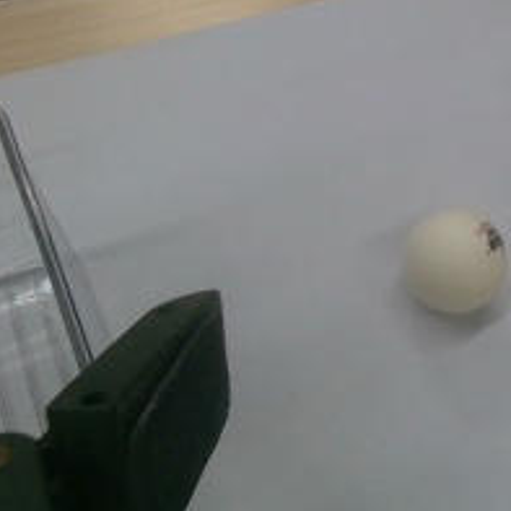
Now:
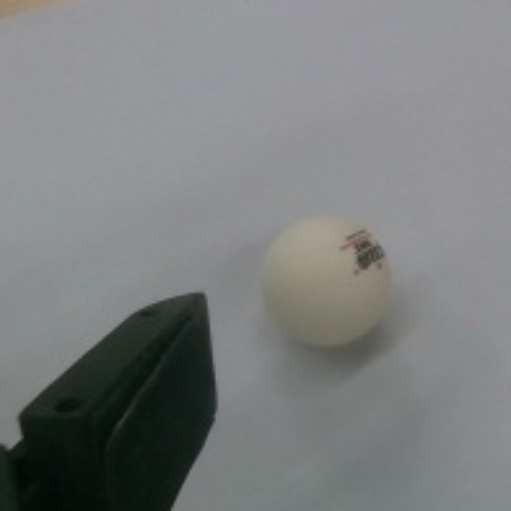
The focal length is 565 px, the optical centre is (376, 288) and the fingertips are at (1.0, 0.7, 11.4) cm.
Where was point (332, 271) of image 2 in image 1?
[469, 250]
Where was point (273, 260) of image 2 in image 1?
[415, 240]
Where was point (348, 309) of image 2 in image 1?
[475, 283]
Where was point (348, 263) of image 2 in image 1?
[482, 244]
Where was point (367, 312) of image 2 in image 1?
[488, 286]
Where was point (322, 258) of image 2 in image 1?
[461, 239]
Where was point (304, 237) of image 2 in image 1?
[445, 222]
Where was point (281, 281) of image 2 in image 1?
[420, 257]
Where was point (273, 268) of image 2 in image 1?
[414, 247]
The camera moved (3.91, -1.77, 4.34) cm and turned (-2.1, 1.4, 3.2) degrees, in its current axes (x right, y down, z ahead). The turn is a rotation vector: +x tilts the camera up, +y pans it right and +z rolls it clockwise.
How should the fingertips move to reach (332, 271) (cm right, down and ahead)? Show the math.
Same point in image 1: (469, 250)
Lens distortion: small
Without the rotation = (469, 250) rotated by (2.1, -1.4, -3.2) degrees = (452, 225)
Shift in x = 452 - 332 = 120 px
Pixels from centre = 452 - 376 = 76 px
Depth = (focal length * move right - pixels from centre * move ahead) / shift = (565 * 3.91 - 76 * 4.34) / 120 = (2209.15 - 329.84) / 120 = 1879.31 / 120 = 15.7 cm
Right of the camera = (x - centre x) * depth / focal length = (332 - 376) * 15.7 / 565 = -1.2 cm
Down from the camera = (y - centre y) * depth / focal length = (271 - 288) * 15.7 / 565 = -0.5 cm
Offset = (right, down, depth) - fingertips = (-1.2, -0.5, 15.7) - (1.0, 0.7, 11.4) = (-2.2, -1.2, 4.3) cm
Would closing now pinch that exact spot? no
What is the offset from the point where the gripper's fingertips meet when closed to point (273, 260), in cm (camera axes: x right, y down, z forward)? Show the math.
Same point in image 1: (415, 240)
Lens distortion: small
Without the rotation = (415, 240) rotated by (2.1, -1.4, -3.2) degrees = (398, 217)
Shift in x = 398 - 273 = 125 px
Pixels from centre = 398 - 376 = 22 px
Depth = (focal length * move right - pixels from centre * move ahead) / shift = (565 * 3.91 - 22 * 4.34) / 125 = (2209.15 - 95.48) / 125 = 2113.67 / 125 = 16.9 cm
Right of the camera = (x - centre x) * depth / focal length = (273 - 376) * 16.9 / 565 = -3.1 cm
Down from the camera = (y - centre y) * depth / focal length = (260 - 288) * 16.9 / 565 = -0.8 cm
Offset = (right, down, depth) - fingertips = (-3.1, -0.8, 16.9) - (1.0, 0.7, 11.4) = (-4.1, -1.5, 5.5) cm
Would closing now pinch that exact spot? no
